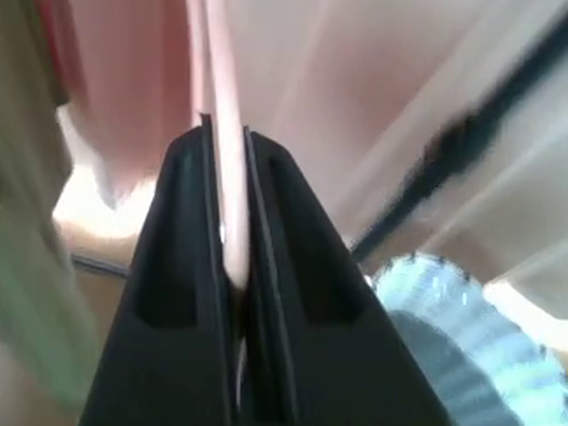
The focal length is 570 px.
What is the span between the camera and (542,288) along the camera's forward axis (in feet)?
3.83

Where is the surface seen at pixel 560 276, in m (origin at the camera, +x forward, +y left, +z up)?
(1.106, -0.472, -0.107)

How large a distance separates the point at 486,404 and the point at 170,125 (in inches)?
24.97

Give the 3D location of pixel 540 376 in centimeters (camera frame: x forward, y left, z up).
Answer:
(80.5, -31.7, -20.4)

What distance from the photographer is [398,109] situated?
2.459 ft

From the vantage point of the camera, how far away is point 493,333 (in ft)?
2.73

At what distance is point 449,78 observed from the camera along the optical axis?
67.9 centimetres

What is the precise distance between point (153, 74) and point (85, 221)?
17.45 inches

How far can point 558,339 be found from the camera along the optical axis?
1271mm

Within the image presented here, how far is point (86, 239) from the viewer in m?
1.11

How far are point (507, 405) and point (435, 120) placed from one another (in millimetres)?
425

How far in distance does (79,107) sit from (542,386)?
2.444 ft

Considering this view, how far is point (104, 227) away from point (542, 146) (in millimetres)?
770

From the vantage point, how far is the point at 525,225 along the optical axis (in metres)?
0.97

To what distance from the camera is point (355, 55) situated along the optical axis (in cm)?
67.0

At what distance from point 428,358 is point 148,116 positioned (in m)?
0.59

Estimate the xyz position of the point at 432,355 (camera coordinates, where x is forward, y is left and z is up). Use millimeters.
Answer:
(959, -222, -219)

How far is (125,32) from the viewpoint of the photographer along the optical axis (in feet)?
2.32
